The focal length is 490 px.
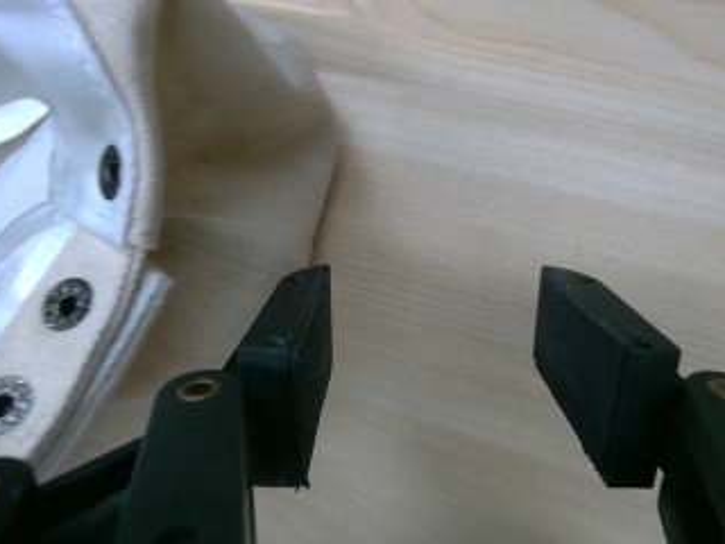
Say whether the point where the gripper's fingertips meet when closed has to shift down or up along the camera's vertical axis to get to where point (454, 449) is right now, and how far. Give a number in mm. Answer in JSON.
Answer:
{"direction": "down", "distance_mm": 46}

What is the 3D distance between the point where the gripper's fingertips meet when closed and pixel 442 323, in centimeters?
4.3

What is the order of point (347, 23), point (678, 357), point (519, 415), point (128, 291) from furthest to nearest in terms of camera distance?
point (347, 23), point (519, 415), point (128, 291), point (678, 357)

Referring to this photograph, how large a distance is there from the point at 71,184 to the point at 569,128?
13.7 centimetres

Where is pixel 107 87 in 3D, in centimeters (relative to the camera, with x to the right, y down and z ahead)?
(-4.1, -3.0, 8.1)

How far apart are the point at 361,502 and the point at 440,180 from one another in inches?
4.09

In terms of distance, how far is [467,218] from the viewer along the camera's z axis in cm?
15.6

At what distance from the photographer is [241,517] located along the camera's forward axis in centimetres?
4.8

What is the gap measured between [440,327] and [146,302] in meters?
0.090

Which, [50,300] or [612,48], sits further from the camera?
[612,48]

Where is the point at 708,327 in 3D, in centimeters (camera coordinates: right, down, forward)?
(9.8, 1.6, 13.3)

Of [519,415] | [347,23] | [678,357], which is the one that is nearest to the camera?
[678,357]

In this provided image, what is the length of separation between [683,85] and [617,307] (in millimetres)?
109

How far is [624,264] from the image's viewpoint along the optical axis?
14.2cm

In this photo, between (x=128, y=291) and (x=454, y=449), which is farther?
(x=454, y=449)

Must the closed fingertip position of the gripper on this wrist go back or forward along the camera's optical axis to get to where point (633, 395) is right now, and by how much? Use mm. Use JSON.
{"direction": "back", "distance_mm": 44}

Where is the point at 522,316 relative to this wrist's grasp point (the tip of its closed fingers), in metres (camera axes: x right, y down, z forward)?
(0.033, 0.007, 0.035)

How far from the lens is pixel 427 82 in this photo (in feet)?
0.553

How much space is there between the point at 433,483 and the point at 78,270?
0.361 ft

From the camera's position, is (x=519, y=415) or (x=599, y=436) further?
(x=519, y=415)

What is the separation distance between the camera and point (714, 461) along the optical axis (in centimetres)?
5.4

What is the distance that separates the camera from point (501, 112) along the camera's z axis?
0.160 metres

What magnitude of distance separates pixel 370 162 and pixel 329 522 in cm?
11.6

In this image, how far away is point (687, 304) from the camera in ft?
0.445

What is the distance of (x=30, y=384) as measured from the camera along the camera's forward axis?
85mm

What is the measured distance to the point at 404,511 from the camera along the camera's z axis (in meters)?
0.145

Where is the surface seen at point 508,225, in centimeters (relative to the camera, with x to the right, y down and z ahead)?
(4.6, -1.5, 15.3)
